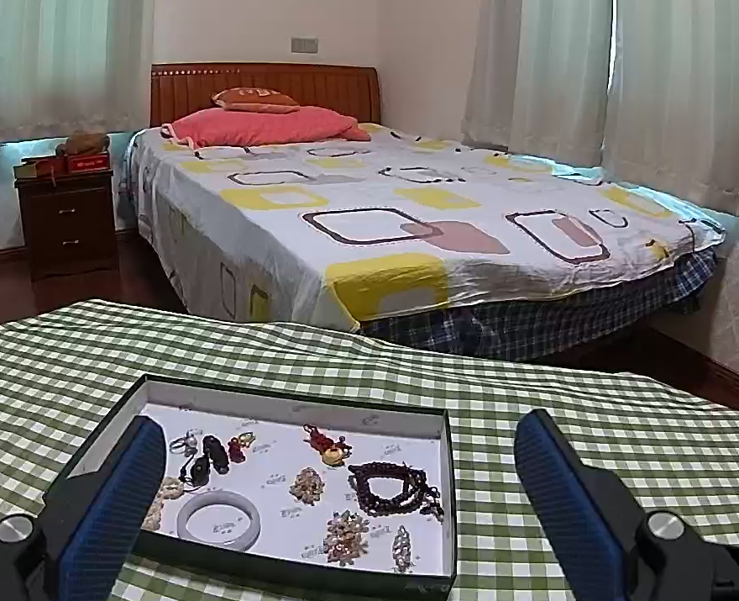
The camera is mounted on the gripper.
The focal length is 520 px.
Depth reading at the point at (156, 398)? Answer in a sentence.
I'd estimate 53.1 cm.
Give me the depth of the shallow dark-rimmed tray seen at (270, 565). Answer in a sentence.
The camera is 32.6 cm from the shallow dark-rimmed tray seen at (270, 565).
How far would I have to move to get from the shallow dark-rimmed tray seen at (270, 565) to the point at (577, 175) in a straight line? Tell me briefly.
Looks like 194.0 cm.
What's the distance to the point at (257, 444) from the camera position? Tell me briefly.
Somewhere near 49.1 cm.
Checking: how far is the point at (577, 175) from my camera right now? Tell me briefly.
Roughly 190.2 cm.
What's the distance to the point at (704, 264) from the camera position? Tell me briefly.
About 135.9 cm.
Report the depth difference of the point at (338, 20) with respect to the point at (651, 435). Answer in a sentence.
The point at (338, 20) is 223.8 cm farther back.
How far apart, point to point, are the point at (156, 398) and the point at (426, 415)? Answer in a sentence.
It's about 29.4 cm.
